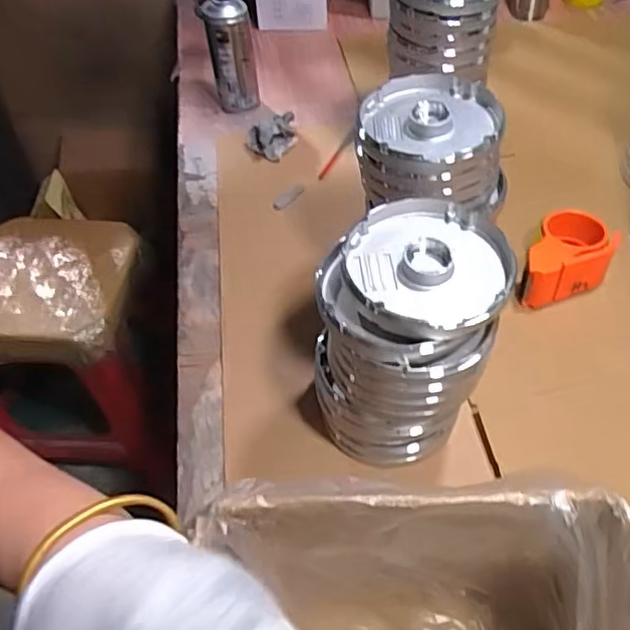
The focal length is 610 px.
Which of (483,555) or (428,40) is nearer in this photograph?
(483,555)

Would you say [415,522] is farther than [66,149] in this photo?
No

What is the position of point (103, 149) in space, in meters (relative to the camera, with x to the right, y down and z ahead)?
(-0.467, -0.375, 1.442)

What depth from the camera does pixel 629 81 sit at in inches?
40.48

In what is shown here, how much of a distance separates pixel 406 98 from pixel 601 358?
0.344 m

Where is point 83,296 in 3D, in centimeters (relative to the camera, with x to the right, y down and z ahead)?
(-35.6, -3.1, 101.5)

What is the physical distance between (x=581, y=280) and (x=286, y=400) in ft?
1.186

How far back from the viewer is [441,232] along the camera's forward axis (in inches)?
20.25

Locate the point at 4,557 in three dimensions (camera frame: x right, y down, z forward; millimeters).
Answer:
(-129, 102, 279)

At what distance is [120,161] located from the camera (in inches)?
57.25

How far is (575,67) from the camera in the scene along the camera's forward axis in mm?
1053

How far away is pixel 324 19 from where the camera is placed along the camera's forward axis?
1074 millimetres

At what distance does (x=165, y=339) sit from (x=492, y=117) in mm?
958

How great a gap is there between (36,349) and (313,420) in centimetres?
55.0

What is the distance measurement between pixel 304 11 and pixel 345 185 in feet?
1.411

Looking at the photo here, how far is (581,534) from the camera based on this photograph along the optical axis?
1.135 feet

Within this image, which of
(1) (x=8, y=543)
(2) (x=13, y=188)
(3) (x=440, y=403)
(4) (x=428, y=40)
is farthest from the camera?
(2) (x=13, y=188)

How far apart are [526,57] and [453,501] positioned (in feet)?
3.102

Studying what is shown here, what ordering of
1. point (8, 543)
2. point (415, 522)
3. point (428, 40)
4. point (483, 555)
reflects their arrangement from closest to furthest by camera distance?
point (8, 543) → point (415, 522) → point (483, 555) → point (428, 40)

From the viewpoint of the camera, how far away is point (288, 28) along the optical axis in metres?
1.082

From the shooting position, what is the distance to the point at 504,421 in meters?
0.604

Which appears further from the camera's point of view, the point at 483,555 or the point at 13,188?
the point at 13,188

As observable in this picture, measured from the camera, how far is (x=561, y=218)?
2.309 feet
